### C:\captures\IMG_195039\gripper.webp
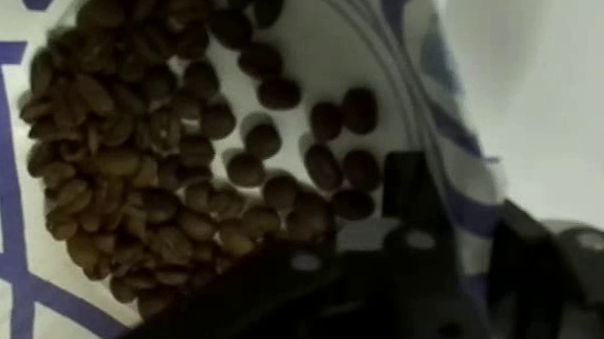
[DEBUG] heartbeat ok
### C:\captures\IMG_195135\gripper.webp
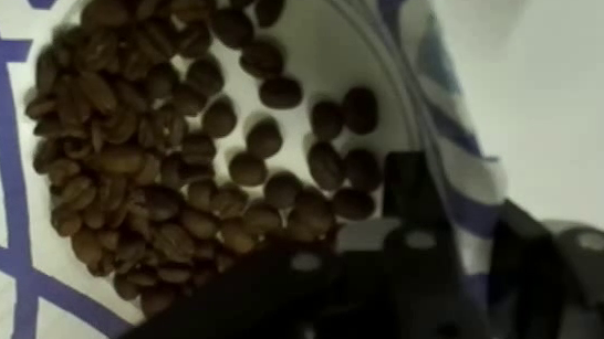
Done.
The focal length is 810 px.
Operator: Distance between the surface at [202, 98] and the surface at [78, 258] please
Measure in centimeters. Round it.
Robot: 6
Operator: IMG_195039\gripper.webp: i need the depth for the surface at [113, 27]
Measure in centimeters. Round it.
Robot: 19
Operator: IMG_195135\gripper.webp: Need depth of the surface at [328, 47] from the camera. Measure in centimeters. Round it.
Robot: 18
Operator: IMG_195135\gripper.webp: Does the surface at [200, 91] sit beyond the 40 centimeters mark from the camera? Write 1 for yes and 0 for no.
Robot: 0
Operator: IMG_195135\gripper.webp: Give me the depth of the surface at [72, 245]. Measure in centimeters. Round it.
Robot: 21
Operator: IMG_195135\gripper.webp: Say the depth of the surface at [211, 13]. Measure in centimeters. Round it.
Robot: 19
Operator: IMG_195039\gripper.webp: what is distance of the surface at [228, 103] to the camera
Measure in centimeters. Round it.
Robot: 19
